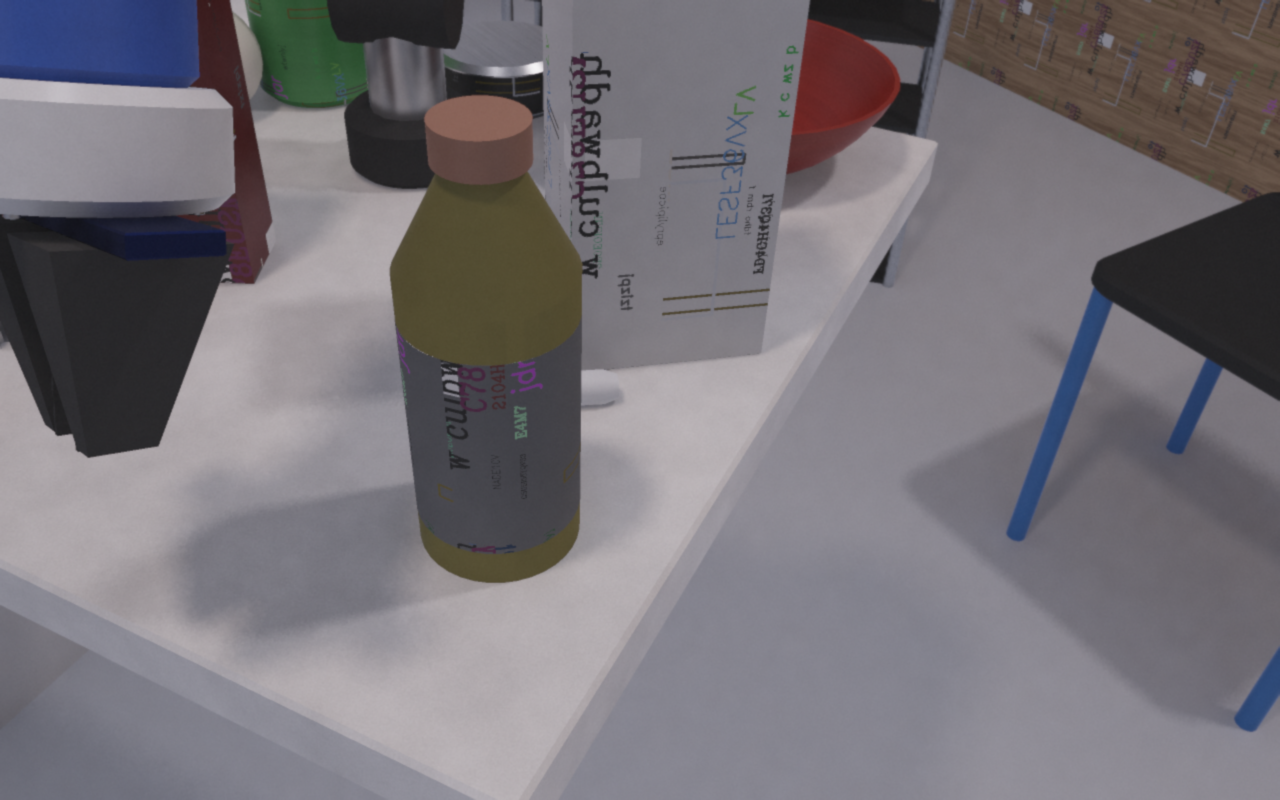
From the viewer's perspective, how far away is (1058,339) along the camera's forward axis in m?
2.023

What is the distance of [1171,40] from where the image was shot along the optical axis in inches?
98.34

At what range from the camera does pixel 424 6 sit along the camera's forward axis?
54.5 cm

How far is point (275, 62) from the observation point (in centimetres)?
65.9

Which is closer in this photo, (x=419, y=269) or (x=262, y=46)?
(x=419, y=269)

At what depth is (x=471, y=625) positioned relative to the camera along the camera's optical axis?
37.1 cm

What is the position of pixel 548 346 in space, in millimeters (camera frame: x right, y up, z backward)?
(-28, 16, -331)

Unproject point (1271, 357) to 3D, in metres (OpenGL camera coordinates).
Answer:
(0.693, 0.047, -1.204)

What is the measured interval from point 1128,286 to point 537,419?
1.150 metres

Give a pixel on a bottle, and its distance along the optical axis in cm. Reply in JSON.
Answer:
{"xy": [490, 350], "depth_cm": 32.2}

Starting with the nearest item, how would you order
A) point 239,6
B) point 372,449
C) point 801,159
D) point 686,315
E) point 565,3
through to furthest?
point 565,3, point 372,449, point 686,315, point 801,159, point 239,6

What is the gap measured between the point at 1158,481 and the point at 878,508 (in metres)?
0.465

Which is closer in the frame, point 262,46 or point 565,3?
point 565,3

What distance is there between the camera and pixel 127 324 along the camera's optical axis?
264 mm

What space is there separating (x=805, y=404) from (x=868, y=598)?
16.71 inches

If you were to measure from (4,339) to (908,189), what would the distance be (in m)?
0.469

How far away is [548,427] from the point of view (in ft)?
1.150

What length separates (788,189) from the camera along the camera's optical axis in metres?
0.622
